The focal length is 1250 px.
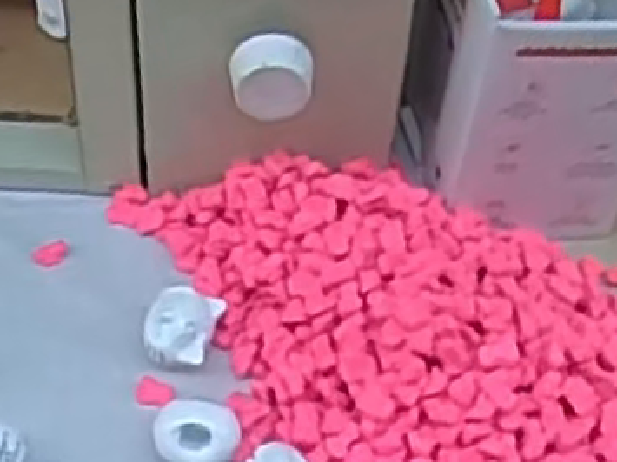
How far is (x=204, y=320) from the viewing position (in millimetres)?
396

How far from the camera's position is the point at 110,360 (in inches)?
15.82

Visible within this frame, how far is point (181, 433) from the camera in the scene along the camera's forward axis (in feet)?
1.211

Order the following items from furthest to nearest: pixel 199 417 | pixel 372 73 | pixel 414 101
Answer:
pixel 414 101, pixel 372 73, pixel 199 417

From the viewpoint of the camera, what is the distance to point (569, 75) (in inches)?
15.33

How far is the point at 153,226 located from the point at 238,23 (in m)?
0.085

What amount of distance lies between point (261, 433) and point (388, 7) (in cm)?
13.7

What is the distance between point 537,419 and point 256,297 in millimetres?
100

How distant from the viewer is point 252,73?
1.251ft

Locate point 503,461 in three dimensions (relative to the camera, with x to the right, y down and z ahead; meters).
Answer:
(0.053, 0.063, 0.347)

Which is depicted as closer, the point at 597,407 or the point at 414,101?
the point at 597,407

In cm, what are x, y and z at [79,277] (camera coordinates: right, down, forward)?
(-7.8, 1.6, 42.5)

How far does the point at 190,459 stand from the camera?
1.203 feet

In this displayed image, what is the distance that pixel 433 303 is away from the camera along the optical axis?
37.5cm

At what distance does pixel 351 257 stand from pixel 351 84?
5.9 cm

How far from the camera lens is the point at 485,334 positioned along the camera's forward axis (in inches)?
14.68

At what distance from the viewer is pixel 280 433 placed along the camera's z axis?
0.378m

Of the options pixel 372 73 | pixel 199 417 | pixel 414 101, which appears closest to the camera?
pixel 199 417

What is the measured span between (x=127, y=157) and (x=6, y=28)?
0.089 metres

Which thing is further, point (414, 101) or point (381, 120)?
point (414, 101)

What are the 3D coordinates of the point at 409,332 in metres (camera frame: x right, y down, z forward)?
(0.029, 0.030, 0.368)

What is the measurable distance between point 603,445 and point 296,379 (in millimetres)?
92
